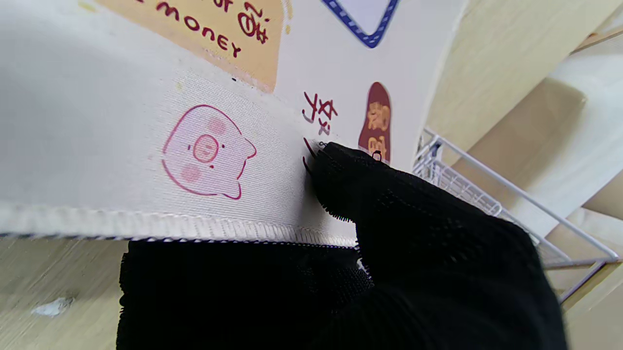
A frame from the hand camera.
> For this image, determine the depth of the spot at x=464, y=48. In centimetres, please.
22.2 cm
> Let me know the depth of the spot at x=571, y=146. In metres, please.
0.416 m
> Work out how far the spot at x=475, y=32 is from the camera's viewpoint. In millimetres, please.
216 mm
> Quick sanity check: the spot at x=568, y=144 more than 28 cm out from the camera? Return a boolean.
True
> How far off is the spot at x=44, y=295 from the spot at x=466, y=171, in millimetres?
530 mm
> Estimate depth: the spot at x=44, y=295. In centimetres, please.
12.2 cm
